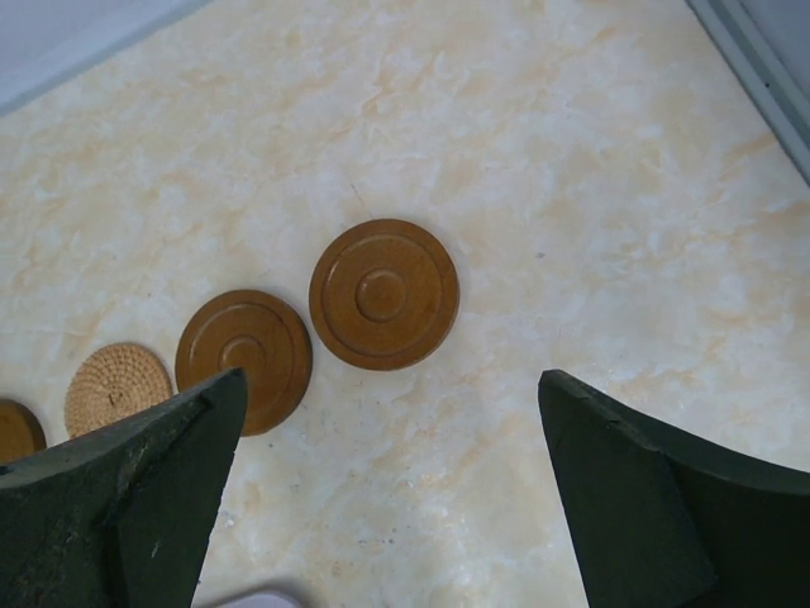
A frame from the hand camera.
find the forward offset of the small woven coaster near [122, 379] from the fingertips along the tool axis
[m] 0.129
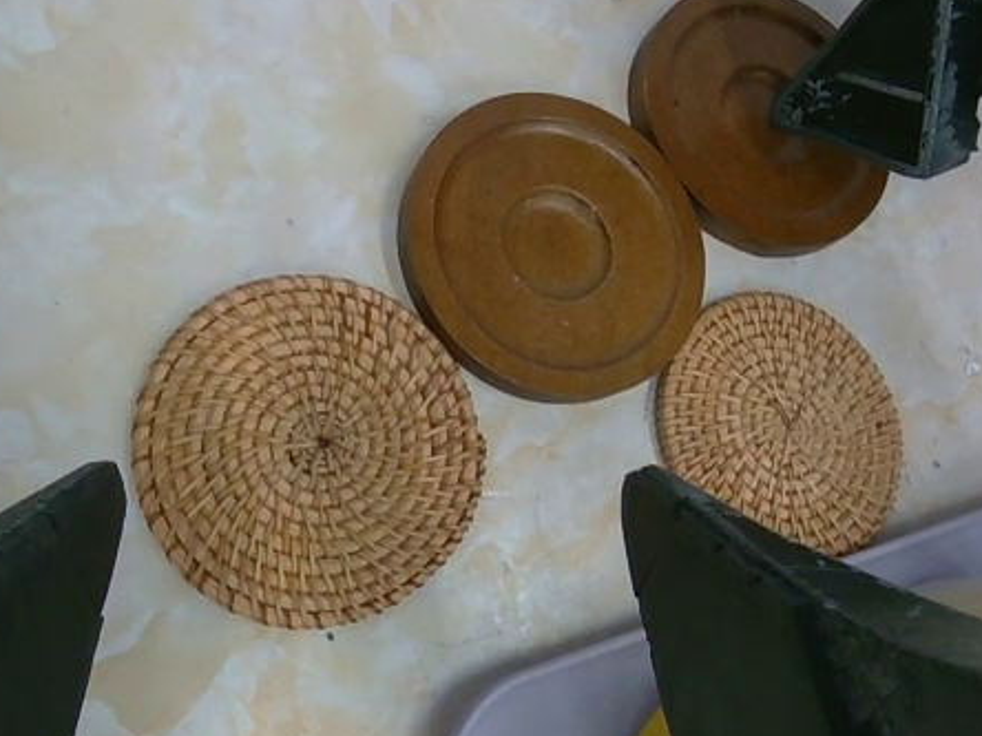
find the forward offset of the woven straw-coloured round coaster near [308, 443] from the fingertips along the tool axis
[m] 0.071
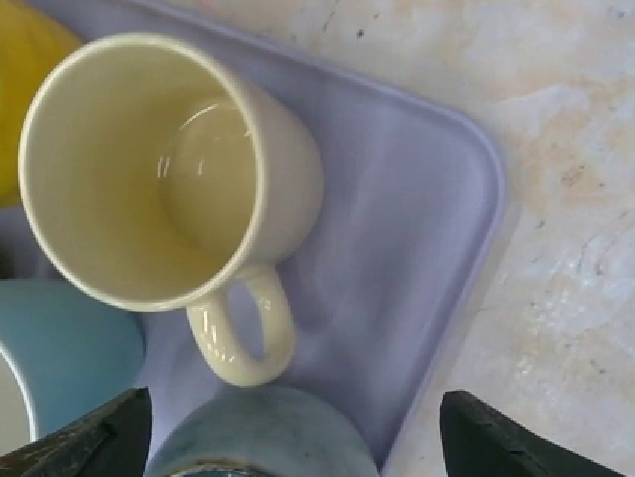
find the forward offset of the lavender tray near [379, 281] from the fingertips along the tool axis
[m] 0.100
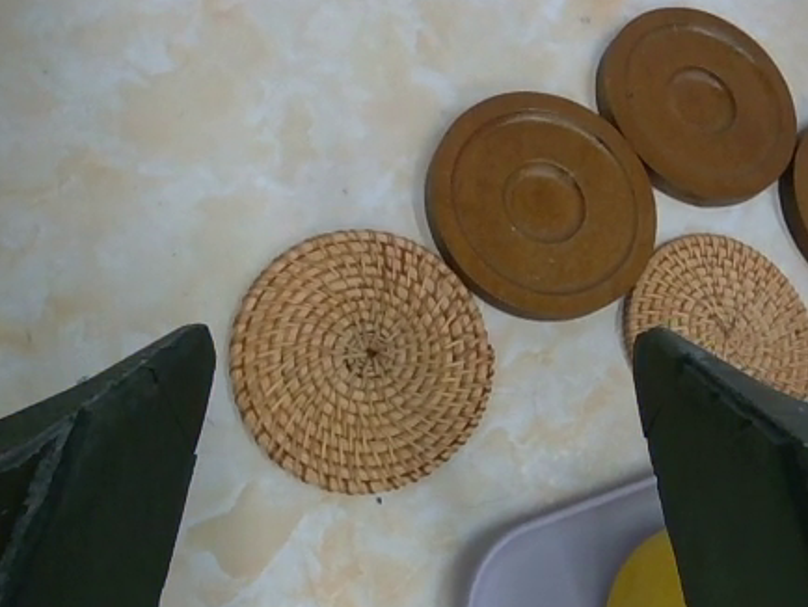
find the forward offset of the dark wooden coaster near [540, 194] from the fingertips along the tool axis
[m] 0.155
